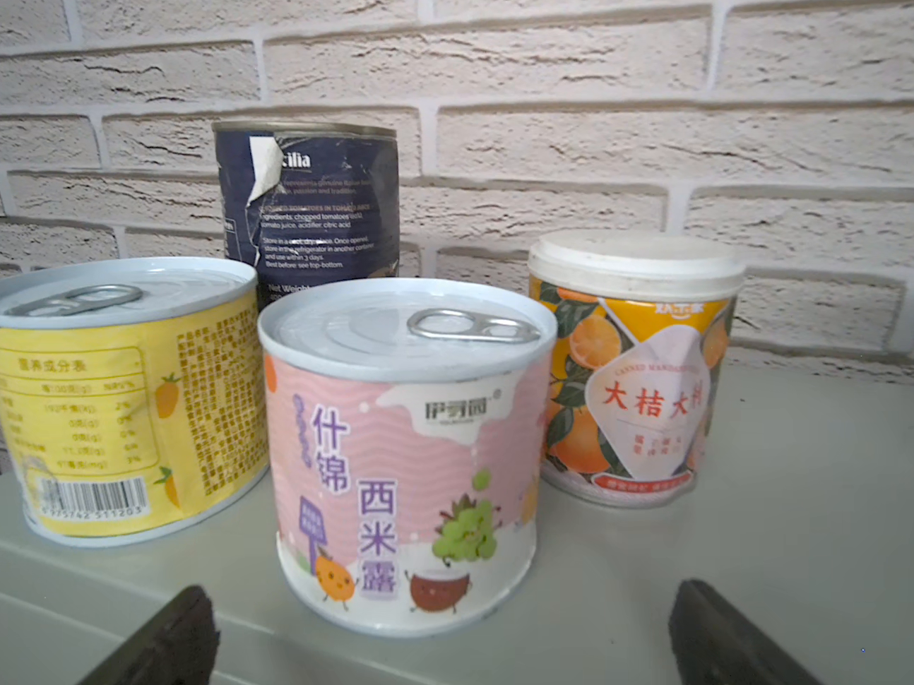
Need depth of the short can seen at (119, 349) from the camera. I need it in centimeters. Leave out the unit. 12.0
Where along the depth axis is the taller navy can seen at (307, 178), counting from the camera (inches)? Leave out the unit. 6.8
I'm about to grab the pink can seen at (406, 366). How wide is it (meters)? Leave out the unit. 0.063
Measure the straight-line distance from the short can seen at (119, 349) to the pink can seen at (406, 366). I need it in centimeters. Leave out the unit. 7.9
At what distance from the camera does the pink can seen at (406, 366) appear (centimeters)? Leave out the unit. 9.3
